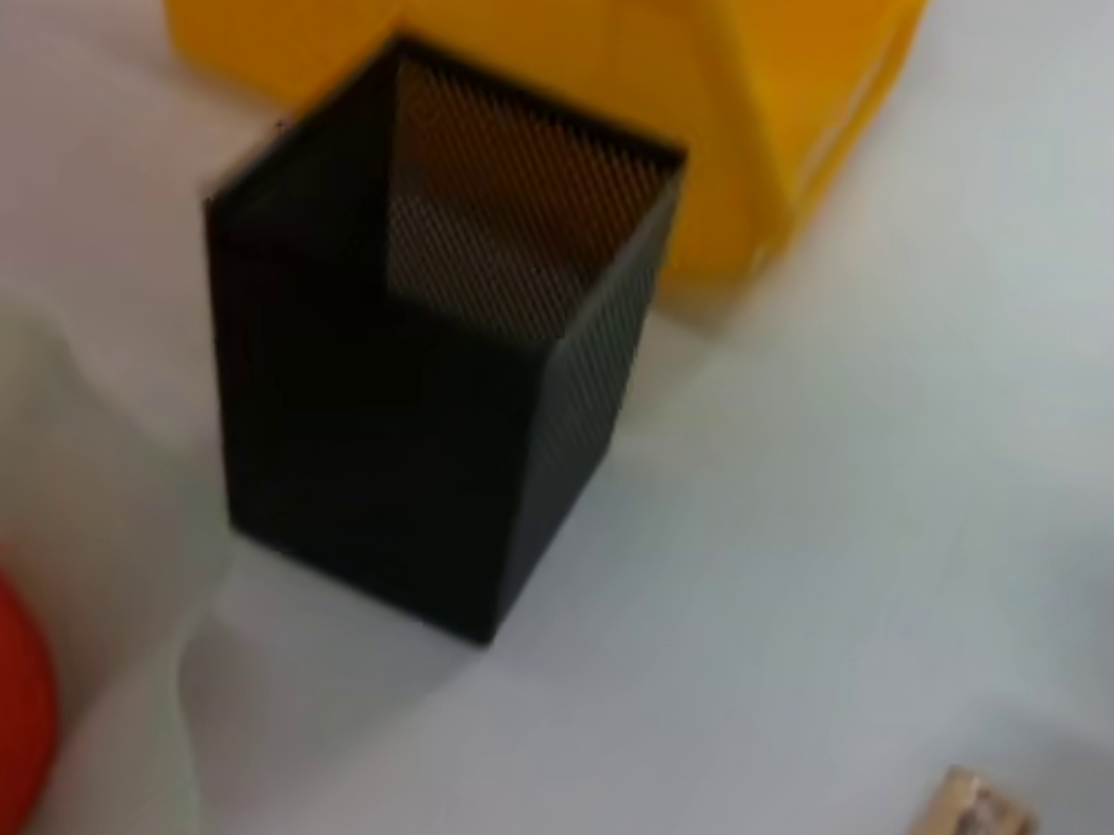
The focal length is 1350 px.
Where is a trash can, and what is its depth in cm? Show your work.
Position in the image: (437, 253)
Endpoints: (308, 561), (510, 82)
Size in pixels = √((510 − 308)² + (561 − 82)²) = 520 px
Physical size ≈ 12.2 cm
Depth = focal length × physical size ÷ size in pixels = 1350 × 12.2 ÷ 520 = 31.7 cm
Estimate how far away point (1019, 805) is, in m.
0.309
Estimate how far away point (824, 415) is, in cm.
38.9
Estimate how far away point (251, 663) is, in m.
0.307
